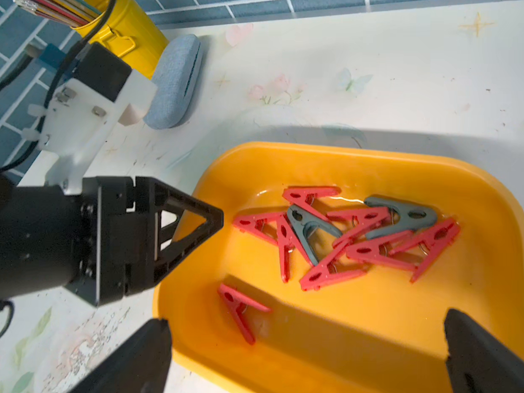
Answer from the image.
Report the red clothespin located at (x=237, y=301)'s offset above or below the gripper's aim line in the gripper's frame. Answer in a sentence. It's 5.0 inches down in the gripper's frame.
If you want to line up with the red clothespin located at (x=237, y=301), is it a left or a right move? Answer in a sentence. I'd say left.
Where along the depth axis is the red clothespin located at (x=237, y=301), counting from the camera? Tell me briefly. Around 10.0 inches.
